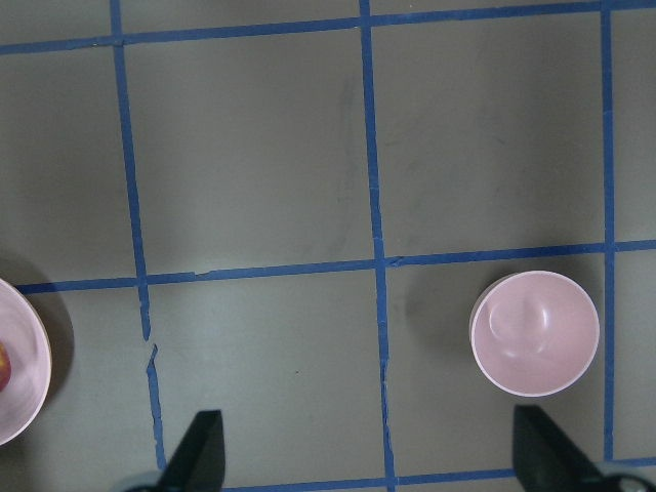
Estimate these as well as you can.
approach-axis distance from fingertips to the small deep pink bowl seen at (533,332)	32.6 cm
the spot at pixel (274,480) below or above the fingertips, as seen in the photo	Below
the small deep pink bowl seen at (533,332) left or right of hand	Right
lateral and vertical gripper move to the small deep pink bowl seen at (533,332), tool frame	Right 19.4 cm and down 6.4 cm
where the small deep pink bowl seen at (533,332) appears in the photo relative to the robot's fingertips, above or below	Above
